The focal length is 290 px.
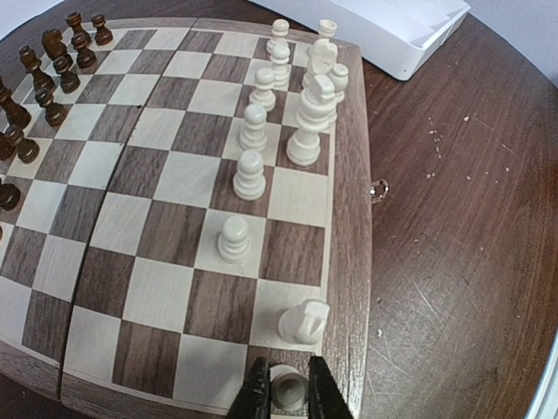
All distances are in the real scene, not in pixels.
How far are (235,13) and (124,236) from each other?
26.2 centimetres

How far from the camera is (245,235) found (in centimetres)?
11.4

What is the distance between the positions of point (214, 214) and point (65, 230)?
8.3 centimetres

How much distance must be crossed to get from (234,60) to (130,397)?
0.21 meters

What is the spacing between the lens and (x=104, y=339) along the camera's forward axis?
0.357ft

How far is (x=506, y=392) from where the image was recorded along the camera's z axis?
14.4cm

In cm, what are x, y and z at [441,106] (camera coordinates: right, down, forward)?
(14.8, -10.6, 24.1)

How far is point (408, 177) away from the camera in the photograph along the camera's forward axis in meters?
0.20

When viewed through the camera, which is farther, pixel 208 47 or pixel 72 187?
pixel 208 47

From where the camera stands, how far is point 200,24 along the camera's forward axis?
203 mm

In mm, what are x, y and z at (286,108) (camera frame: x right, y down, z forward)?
(-1, -68, 175)

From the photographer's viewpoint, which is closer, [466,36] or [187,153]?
[187,153]

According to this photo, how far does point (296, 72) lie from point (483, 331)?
0.734 ft

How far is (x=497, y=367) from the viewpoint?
15.1 centimetres

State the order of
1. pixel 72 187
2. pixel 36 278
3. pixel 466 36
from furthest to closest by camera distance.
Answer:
pixel 466 36
pixel 72 187
pixel 36 278

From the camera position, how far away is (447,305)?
165 mm

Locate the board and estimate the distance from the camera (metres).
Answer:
(349, 262), 0.142 metres

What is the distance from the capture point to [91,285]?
0.12 metres
